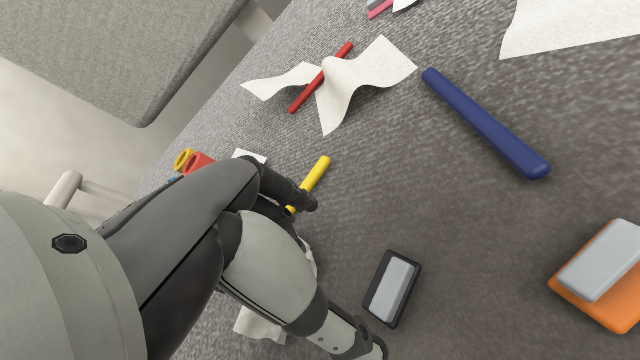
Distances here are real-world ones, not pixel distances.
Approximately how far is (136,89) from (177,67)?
0.19m

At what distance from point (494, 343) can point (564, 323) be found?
0.105ft

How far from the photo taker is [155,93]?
3.592 feet

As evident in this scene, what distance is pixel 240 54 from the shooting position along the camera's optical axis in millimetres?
1718

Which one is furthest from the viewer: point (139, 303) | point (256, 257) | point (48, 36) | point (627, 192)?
point (48, 36)

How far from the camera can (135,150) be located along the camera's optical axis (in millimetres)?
1875

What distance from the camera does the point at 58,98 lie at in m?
1.54

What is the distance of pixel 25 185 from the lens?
177.7cm

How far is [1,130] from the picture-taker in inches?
60.95

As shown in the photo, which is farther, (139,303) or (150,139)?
(150,139)

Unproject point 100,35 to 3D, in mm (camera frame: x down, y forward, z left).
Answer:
(-525, 927, 797)

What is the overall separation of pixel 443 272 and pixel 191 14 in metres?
1.21

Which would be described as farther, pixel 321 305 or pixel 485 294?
pixel 485 294

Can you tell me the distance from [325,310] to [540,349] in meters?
0.11

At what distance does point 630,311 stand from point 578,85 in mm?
130

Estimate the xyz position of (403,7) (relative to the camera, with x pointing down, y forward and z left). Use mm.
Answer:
(-212, 313, -103)

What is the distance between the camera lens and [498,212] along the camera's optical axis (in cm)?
15.6

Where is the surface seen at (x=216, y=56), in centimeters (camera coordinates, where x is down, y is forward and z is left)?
(-81.3, 168.0, 68.1)

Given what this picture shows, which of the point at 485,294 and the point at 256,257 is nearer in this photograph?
the point at 256,257

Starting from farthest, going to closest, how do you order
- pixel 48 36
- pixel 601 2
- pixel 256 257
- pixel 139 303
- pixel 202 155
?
pixel 48 36, pixel 202 155, pixel 601 2, pixel 256 257, pixel 139 303

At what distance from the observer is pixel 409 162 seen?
0.21 m

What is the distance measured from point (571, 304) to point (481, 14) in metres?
0.24

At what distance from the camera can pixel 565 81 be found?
0.17 metres
